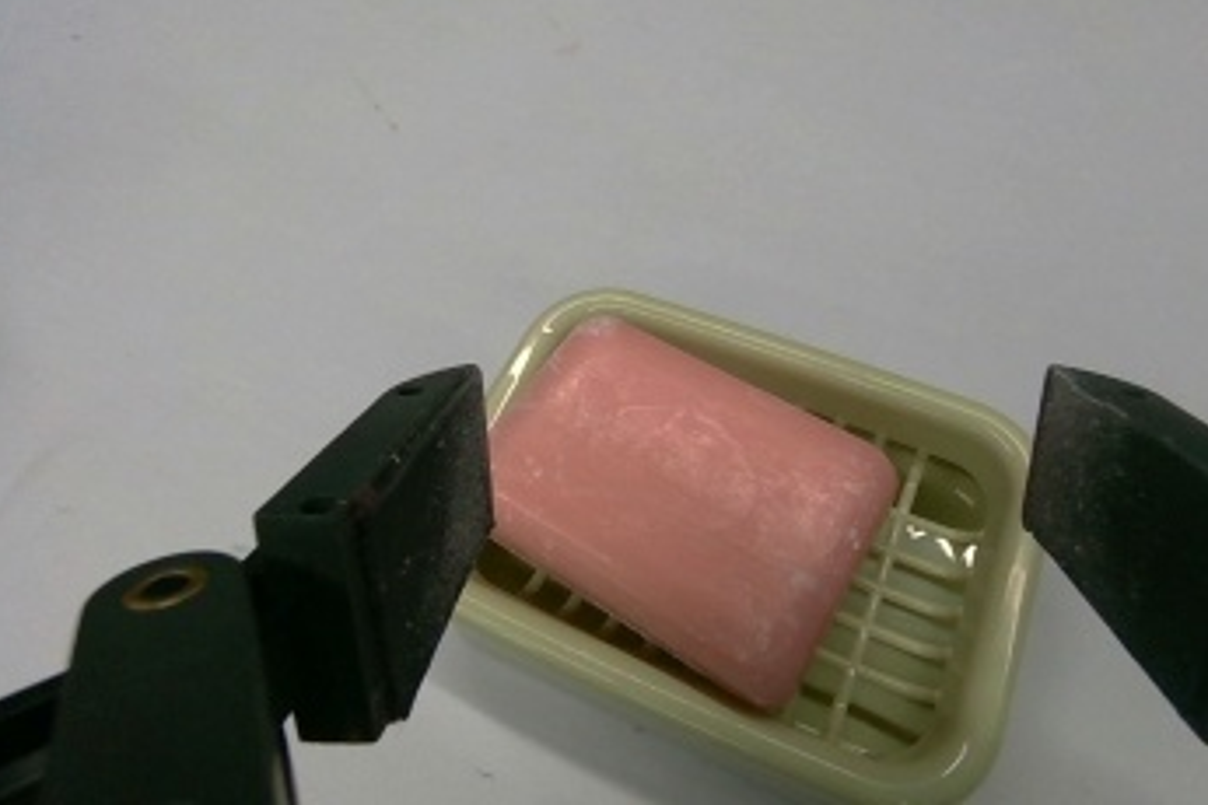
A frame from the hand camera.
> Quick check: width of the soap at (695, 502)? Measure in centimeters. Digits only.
5.1
